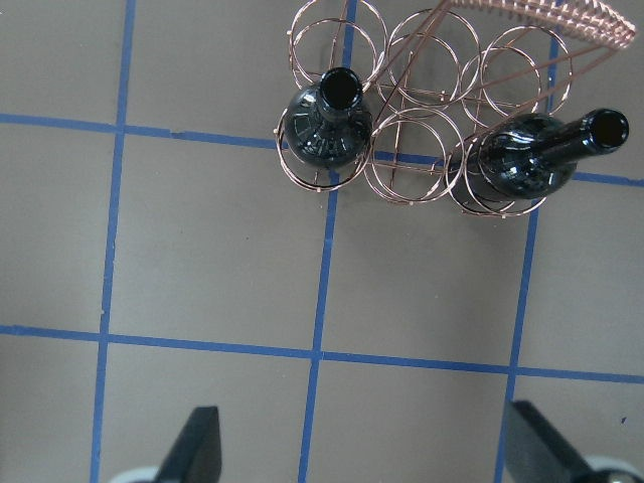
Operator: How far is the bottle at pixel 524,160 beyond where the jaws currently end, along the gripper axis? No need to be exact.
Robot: 22 centimeters
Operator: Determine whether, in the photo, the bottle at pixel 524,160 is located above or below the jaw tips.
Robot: above
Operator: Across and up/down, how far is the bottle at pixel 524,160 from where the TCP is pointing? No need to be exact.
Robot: right: 15 centimeters, up: 10 centimeters
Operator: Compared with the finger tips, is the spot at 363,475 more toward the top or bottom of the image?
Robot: bottom
